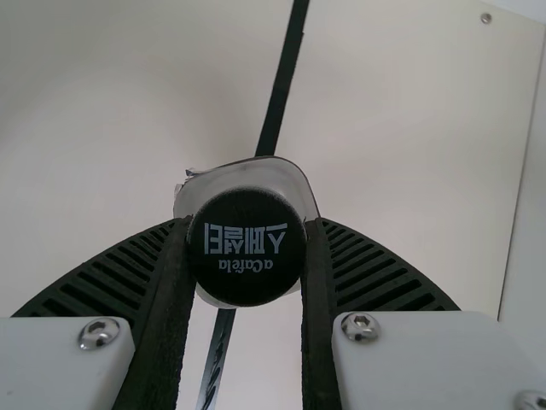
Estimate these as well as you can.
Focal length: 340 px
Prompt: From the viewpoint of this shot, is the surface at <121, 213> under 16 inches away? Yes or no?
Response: Yes

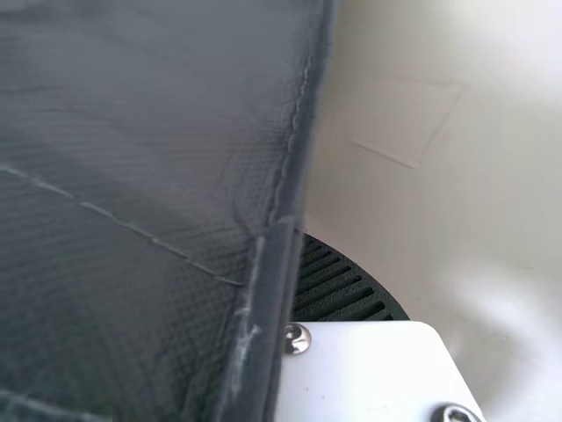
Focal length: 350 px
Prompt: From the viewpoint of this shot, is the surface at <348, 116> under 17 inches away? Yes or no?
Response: Yes

